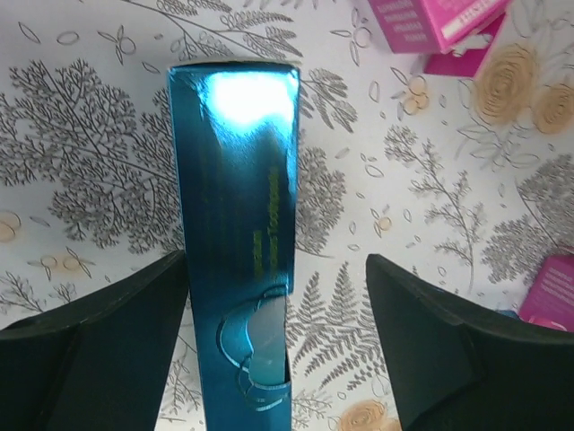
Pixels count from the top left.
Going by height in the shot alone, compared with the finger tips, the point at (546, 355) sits lower.
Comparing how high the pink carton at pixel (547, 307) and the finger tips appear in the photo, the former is lower.
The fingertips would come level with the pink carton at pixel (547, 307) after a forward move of 2.4 cm.
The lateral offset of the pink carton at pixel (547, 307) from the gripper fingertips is 18.3 cm to the right.
